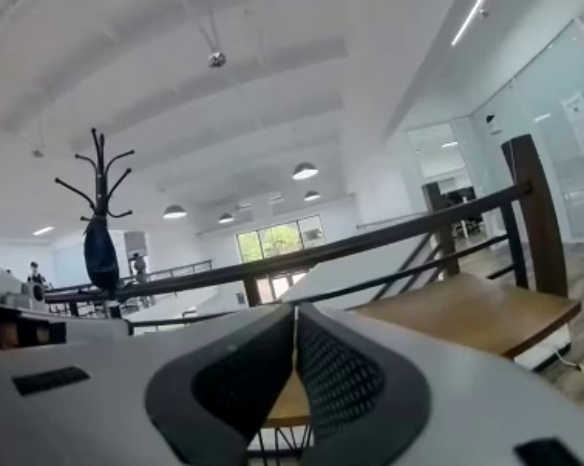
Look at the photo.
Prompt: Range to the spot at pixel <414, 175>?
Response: 3.40 metres

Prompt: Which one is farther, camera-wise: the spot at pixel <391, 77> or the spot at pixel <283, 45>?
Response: the spot at pixel <283, 45>

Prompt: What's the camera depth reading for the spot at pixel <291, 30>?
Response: 2.45 metres

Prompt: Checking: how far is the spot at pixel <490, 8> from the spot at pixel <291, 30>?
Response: 2.61 metres

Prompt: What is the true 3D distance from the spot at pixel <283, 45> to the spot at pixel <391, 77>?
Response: 1.76 metres

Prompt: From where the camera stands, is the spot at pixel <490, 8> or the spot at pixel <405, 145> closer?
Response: the spot at pixel <490, 8>

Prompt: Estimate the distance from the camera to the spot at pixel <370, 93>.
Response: 2.82 metres

